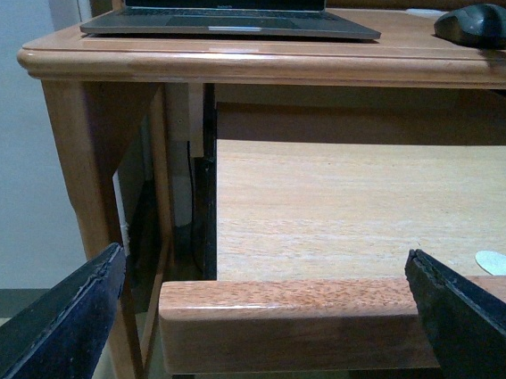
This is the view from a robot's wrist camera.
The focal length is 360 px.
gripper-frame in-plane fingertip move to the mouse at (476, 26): right by 0.24 m, up by 0.03 m
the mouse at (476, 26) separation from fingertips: 0.40 m
